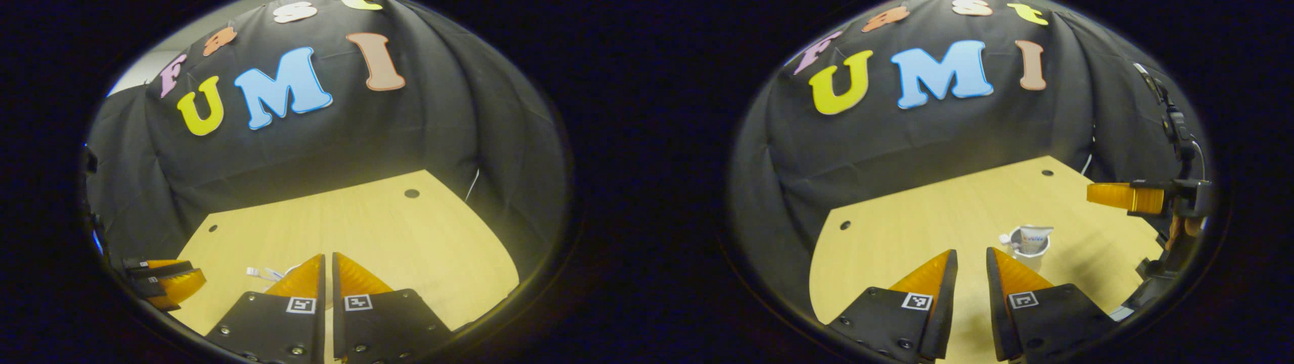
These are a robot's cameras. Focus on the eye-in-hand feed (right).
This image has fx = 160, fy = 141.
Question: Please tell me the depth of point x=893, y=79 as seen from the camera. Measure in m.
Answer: 0.36 meters.

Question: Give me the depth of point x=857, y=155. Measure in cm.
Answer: 47 centimeters.

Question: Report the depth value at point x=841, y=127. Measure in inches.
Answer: 15 inches.

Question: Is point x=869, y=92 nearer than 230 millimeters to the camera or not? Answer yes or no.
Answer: No.

